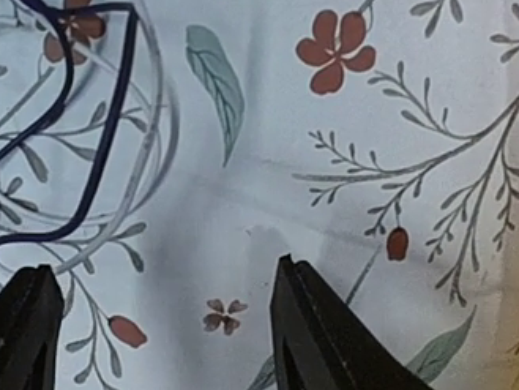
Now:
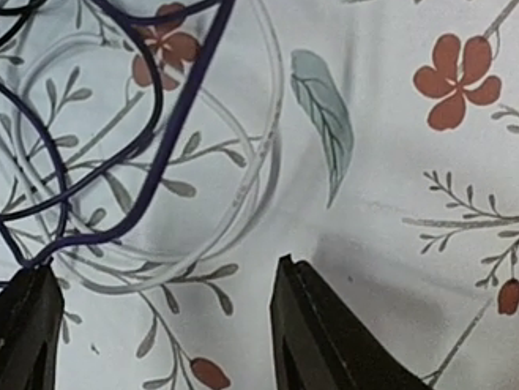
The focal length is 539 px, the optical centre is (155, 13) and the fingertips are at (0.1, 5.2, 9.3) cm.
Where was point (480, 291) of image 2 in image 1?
[369, 239]
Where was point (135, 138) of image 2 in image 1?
[47, 110]
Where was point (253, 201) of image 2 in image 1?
[156, 163]
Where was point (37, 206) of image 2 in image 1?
out of view
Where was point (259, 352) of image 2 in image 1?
[171, 307]
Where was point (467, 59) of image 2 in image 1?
[344, 31]
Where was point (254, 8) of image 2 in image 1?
out of view
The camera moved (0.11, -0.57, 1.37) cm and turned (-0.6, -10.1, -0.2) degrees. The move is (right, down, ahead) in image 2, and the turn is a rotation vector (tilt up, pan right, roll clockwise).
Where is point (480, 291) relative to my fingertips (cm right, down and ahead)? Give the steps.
Match in image 1: (369, 239)
Lens distortion: too large to triangulate
Estimated depth: about 8.6 cm
Right of the camera: about 6.7 cm
Down from the camera: about 5.7 cm
From the fingertips = (right, down, depth) - fingertips = (6.7, 5.7, 8.6) - (0.1, 5.2, 9.3) = (6.6, 0.5, -0.7) cm
Between the fingers? no
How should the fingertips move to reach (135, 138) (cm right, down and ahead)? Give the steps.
Match in image 1: (47, 110)
Lens distortion: small
Corrected for the turn = (47, 110) rotated by (0.6, 10.1, 0.2) degrees = (143, 102)
Disparity in y = 102 - 138 = -36 px
Pixels from centre = 102 - 13 = 89 px
Depth = (focal length * move down - pixels from centre * move ahead) / disparity = (539 * (-0.57) - 89 * 1.37) / (-36) = (-307.23 - 121.93) / (-36) = -429.16 / (-36) = 11.9 cm
Right of the camera = (x - centre x) * depth / focal length = (135 - 155) * 11.9 / 539 = -0.4 cm
Down from the camera = (y - centre y) * depth / focal length = (138 - 13) * 11.9 / 539 = 2.8 cm
From the fingertips = (right, down, depth) - fingertips = (-0.4, 2.8, 11.9) - (0.1, 5.2, 9.3) = (-0.5, -2.4, 2.6) cm
Between the fingers? no
